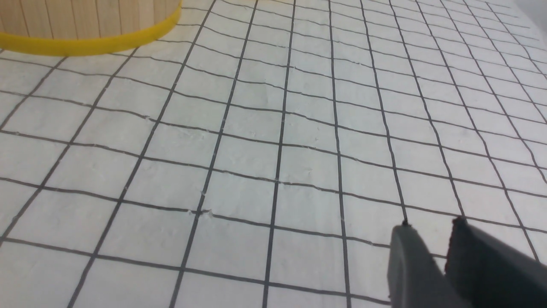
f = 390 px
(1) Give me the depth of the spot at pixel (350, 42). In centimetres, please.
Solution: 47.5cm.
(2) Camera-wise, the steamer at pixel (85, 26) or the spot at pixel (484, 38), which is closer?
Solution: The steamer at pixel (85, 26).
(3) I want the one farther from the camera, the spot at pixel (264, 281) or the spot at pixel (237, 207).
Solution: The spot at pixel (237, 207).
(4) Report the depth value at the spot at pixel (134, 225). In centimetres, please.
Solution: 23.5cm.
